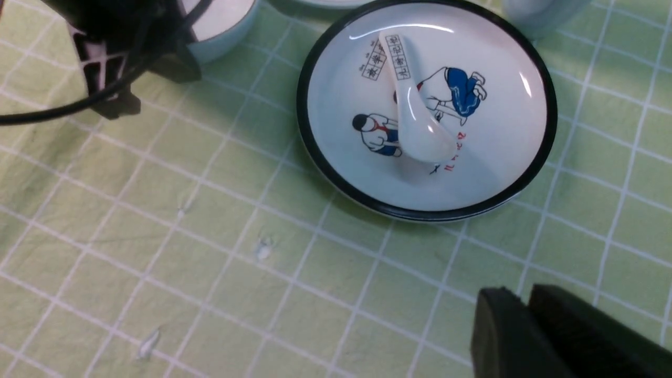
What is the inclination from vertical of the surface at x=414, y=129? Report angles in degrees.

75°.

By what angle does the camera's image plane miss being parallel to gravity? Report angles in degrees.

70°.

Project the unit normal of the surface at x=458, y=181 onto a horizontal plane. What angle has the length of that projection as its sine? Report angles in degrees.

11°.

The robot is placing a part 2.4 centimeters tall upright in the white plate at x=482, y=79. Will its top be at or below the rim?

No.

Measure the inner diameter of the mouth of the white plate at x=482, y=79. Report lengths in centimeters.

17.4 centimeters.

